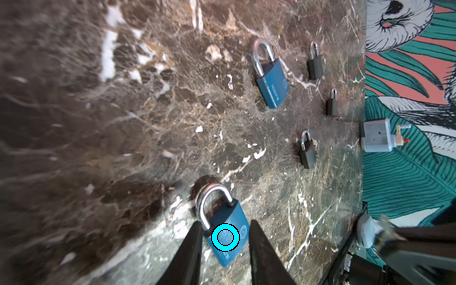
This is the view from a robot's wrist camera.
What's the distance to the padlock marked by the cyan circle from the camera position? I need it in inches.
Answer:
5 in.
